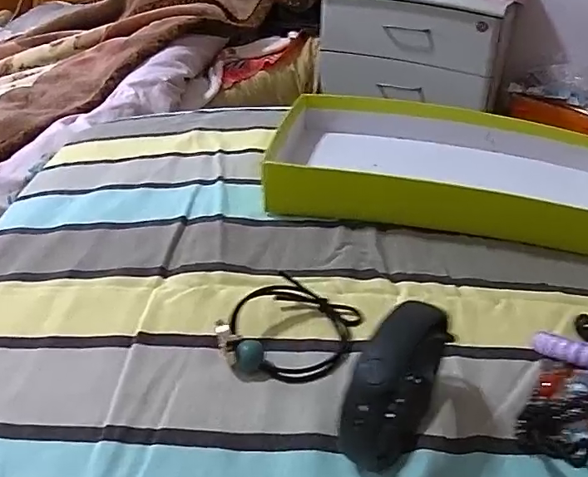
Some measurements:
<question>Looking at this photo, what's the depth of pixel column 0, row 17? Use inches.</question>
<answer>67.6 in.</answer>
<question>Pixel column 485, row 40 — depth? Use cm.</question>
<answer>96.2 cm.</answer>
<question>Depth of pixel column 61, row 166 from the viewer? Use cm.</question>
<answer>40.2 cm.</answer>
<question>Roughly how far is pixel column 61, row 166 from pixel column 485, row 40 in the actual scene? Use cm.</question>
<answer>87.6 cm.</answer>
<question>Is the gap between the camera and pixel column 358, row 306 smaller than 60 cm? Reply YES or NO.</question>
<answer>YES.</answer>
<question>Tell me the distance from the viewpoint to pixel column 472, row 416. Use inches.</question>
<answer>7.3 in.</answer>
